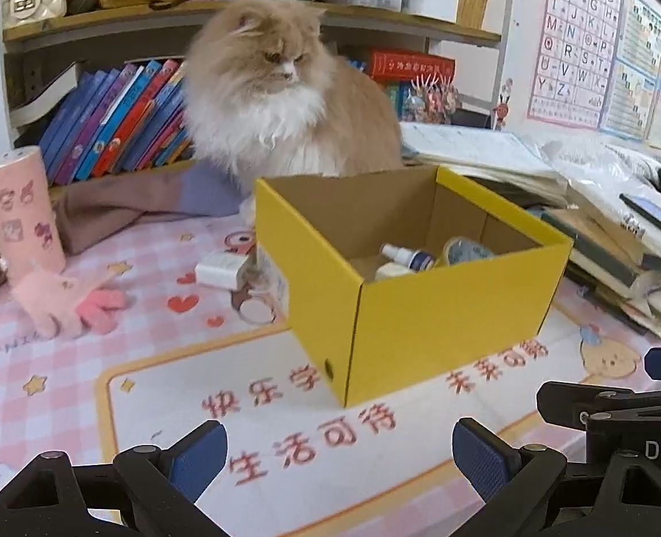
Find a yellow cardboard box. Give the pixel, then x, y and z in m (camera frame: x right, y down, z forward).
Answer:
(413,305), at (0.059, 0.026, 0.295)

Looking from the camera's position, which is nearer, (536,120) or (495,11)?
(495,11)

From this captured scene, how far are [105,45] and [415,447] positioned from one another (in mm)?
869

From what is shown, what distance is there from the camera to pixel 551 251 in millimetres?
347

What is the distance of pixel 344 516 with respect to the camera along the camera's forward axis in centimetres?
24.4

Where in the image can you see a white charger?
(220, 271)

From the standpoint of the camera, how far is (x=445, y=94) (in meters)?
0.84

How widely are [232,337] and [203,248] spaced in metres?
0.19

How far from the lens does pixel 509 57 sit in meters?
0.79

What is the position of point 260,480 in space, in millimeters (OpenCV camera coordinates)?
(-49, 144, 264)

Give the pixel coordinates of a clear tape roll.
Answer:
[465,251]

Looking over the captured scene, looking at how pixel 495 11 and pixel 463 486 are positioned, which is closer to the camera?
pixel 463 486

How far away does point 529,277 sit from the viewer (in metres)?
0.35

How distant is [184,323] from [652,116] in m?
2.30

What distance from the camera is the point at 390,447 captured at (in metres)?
0.29

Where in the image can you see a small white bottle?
(405, 256)

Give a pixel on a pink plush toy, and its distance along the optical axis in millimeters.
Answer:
(65,300), 401 millimeters

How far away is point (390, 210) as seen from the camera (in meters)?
0.52

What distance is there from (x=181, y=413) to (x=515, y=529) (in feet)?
0.98

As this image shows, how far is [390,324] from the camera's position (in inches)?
11.58

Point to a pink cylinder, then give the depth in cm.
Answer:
(23, 208), 39.6 cm

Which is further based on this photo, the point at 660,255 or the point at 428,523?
the point at 660,255

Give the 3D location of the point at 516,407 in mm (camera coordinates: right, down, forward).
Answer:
(164, 118, 335)
